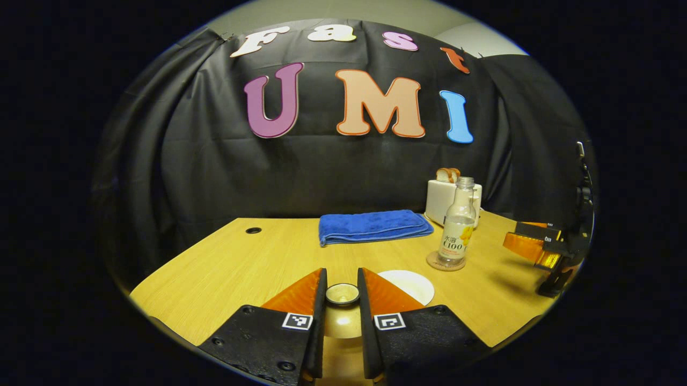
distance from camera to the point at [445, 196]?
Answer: Approximately 47.9 cm.
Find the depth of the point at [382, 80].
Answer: Approximately 49.5 cm.
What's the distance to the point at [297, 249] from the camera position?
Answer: Approximately 39.6 cm.
